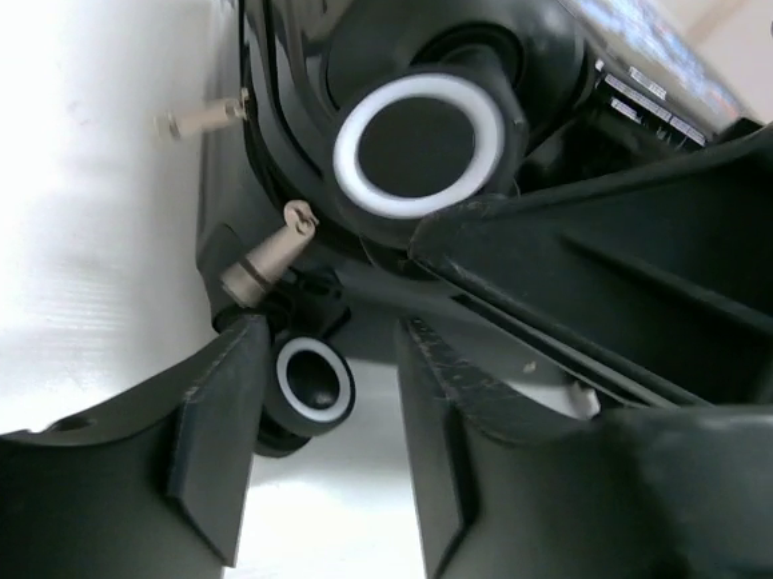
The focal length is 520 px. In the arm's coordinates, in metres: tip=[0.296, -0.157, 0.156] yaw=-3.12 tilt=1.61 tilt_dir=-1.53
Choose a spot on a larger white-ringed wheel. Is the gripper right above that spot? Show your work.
Larger white-ringed wheel: pixel (419, 139)
Spot straight below the gripper: (176, 482)
Gap right in the image ≈ 0.007 m
Gap up in the image ≈ 0.045 m
Image right, in the arm's axes = (cos(yaw), sin(yaw)) = (cos(-3.12), sin(-3.12)) = (-1.000, -0.022)
Image up, in the arm's axes = (-sin(yaw), cos(yaw)) = (0.022, -1.000)
Move = gap right × image right + gap up × image up = 0.007 × (-1.000, -0.022) + 0.045 × (0.022, -1.000) = (-0.006, -0.045) m
Goal = tip + move = (0.296, -0.157) + (-0.006, -0.045) = (0.290, -0.202) m
Distance to move = √((-0.006)² + (-0.045)²) = 0.045 m
Lined up (within 0.02 m)? 0.045 ≥ 0.02, so no
